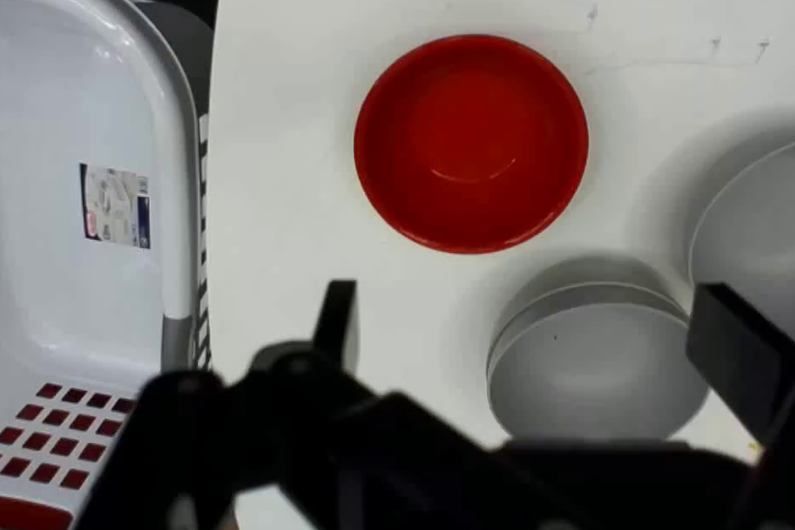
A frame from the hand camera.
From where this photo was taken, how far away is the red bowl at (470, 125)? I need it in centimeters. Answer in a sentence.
From where the picture was taken, the red bowl at (470, 125) is about 48.2 cm away.
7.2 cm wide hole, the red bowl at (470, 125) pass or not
nope
